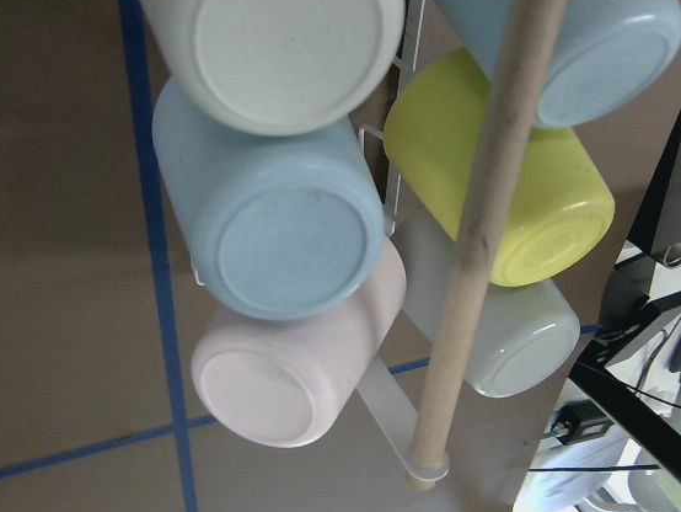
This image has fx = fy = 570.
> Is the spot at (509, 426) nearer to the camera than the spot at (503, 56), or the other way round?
The spot at (503, 56).
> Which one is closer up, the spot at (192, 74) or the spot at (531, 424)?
The spot at (192, 74).
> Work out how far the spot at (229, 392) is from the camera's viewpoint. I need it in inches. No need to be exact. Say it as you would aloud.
Eight inches.
